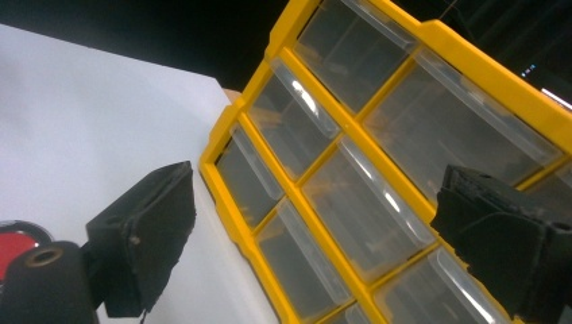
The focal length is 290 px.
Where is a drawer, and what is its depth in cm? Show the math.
Position in the image: (379, 232)
Edges: (321, 167), (401, 260)
Apparent size = √((401 - 321)² + (260 - 167)²) = 123 px
Real size ≈ 11.1 cm
Depth = focal length · real size / apparent size = 290 · 11.1 / 123 = 26.2 cm
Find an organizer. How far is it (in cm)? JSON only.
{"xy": [375, 101], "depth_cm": 25.6}
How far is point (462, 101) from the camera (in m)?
0.209
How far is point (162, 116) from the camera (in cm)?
46.3
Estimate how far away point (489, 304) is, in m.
0.197
